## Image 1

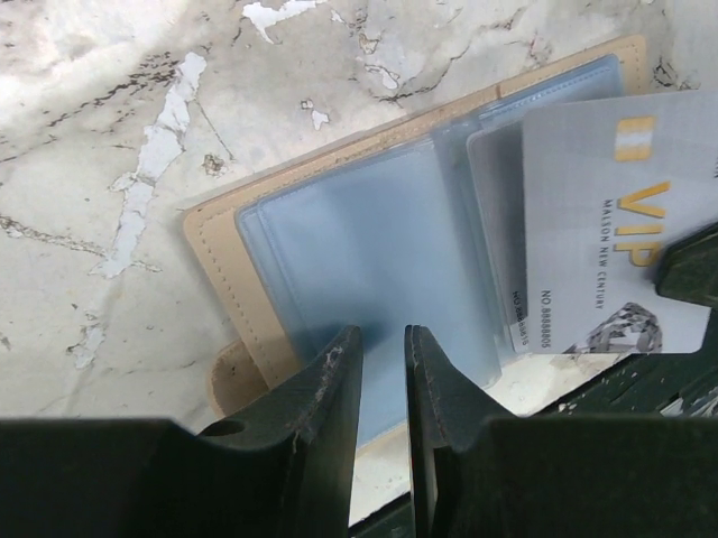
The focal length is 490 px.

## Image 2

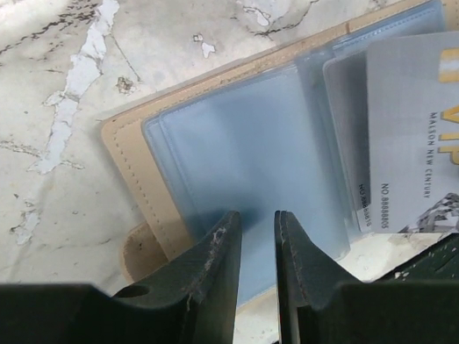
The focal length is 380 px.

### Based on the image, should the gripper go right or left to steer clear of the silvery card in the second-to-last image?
left

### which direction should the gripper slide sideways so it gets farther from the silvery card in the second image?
left

